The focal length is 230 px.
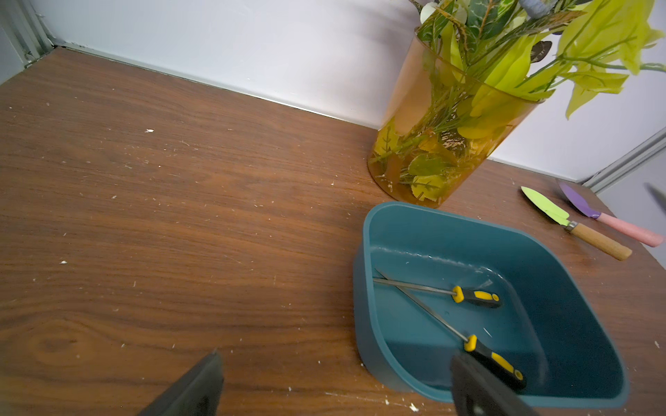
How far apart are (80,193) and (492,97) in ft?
1.374

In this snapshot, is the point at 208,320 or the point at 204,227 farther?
the point at 204,227

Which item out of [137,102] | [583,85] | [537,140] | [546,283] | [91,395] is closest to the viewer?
[91,395]

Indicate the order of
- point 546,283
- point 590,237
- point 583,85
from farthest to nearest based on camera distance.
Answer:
1. point 590,237
2. point 546,283
3. point 583,85

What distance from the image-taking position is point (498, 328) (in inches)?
10.67

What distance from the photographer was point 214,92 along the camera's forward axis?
382mm

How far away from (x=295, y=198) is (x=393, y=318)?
17.5 cm

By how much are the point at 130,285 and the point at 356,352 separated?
202 mm

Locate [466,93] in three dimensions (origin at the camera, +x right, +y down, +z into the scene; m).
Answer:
(0.142, -0.133, 0.249)

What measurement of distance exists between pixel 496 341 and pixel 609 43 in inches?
10.42

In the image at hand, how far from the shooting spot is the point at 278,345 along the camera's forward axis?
0.655ft

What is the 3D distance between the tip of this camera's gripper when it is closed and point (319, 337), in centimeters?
12.6

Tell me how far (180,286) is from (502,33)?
0.380 m

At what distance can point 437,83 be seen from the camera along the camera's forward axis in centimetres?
26.2

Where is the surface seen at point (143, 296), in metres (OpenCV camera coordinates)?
(-0.158, 0.054, 0.193)

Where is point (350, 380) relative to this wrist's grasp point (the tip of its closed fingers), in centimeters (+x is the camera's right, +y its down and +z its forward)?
(1.4, 7.3, 10.5)

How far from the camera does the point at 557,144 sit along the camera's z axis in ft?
1.781

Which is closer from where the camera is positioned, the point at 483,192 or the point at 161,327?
the point at 161,327

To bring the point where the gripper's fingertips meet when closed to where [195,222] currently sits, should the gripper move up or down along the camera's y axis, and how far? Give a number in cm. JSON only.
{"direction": "up", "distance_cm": 5.4}

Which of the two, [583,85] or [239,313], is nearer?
[239,313]

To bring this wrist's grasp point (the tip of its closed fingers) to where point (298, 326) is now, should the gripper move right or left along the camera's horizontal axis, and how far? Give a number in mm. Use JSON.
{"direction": "left", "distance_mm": 32}

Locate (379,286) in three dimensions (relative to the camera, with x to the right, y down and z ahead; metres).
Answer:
(0.051, 0.063, 0.259)

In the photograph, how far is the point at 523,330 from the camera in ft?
0.914

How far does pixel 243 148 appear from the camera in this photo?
0.327 metres

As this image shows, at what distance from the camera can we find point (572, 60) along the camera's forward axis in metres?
0.197

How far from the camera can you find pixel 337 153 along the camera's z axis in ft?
1.254

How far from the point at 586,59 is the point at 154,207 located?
0.410 metres
